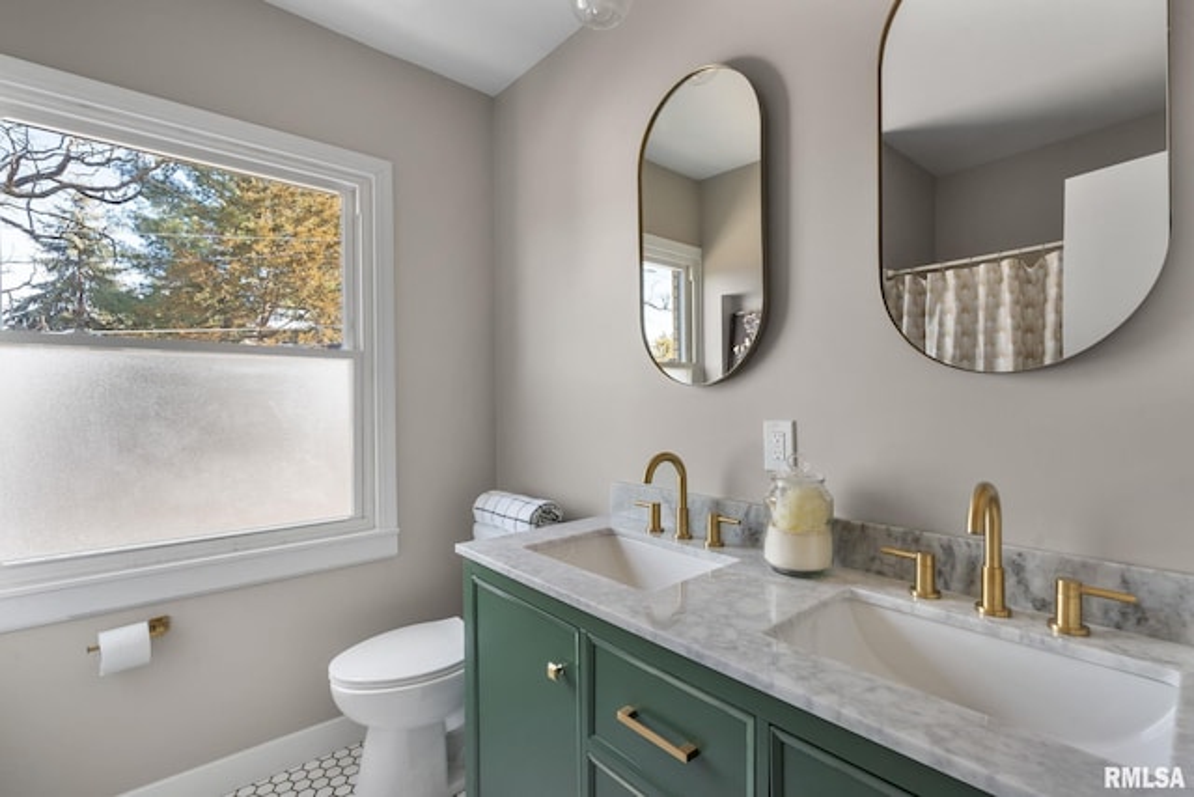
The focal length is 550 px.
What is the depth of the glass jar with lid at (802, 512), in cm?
112.9
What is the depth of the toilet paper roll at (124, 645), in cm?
154.0
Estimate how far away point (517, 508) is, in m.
1.938
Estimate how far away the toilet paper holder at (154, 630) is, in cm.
163.1
